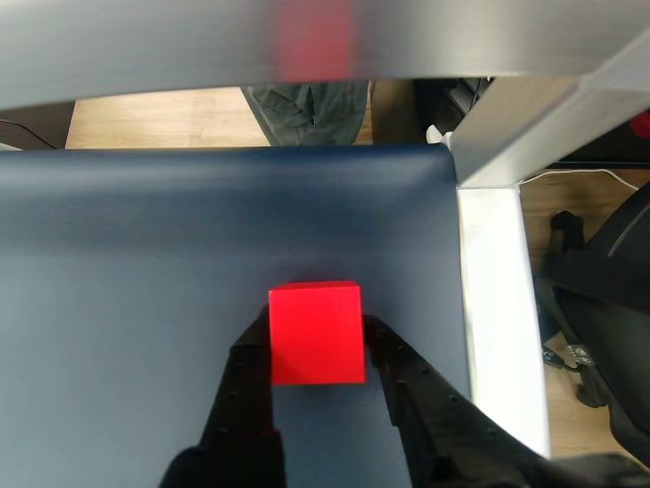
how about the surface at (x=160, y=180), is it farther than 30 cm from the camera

No

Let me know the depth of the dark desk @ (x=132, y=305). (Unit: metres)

0.178 m

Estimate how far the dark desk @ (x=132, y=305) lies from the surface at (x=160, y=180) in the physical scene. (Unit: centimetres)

5.4 cm

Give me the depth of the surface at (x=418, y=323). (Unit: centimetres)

17.3 cm

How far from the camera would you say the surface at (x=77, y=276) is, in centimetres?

18.1 cm

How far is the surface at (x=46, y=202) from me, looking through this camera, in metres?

0.187 m

